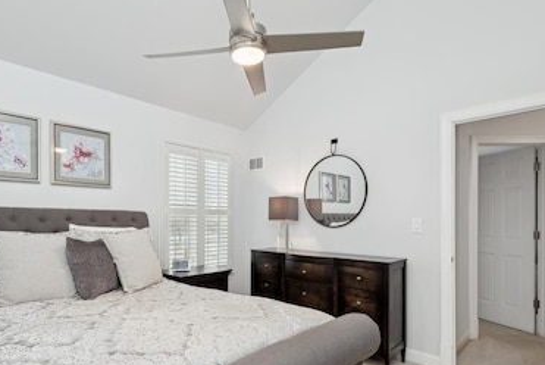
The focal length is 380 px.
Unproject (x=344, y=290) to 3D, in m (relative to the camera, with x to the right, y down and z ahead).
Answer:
(0.61, 0.95, 3.31)

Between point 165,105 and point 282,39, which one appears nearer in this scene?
point 282,39

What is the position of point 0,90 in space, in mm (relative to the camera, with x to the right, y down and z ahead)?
(-2036, -674, 2785)

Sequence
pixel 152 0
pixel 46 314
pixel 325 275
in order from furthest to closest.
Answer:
pixel 325 275 → pixel 152 0 → pixel 46 314

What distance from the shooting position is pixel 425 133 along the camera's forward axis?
350 cm

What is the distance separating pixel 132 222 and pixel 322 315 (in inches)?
84.7

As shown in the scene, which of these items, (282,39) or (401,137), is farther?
(401,137)

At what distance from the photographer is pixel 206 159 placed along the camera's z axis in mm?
4369

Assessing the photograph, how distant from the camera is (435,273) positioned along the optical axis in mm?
3310

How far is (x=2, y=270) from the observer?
203cm

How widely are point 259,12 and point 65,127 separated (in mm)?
1863

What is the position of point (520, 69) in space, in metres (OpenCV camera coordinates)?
(1.79, -0.79, 3.09)

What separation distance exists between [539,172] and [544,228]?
604 mm

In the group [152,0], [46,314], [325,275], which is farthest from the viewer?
[325,275]

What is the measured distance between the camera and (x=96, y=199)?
10.8 ft

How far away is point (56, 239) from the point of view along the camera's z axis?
93.7 inches

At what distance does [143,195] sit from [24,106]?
124cm

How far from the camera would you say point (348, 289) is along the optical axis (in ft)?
10.8

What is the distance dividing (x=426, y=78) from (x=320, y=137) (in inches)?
44.0

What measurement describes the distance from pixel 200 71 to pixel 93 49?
0.99 metres

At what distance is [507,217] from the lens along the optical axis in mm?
4669

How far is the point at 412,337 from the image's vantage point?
3391 mm

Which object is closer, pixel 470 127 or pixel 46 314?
pixel 46 314
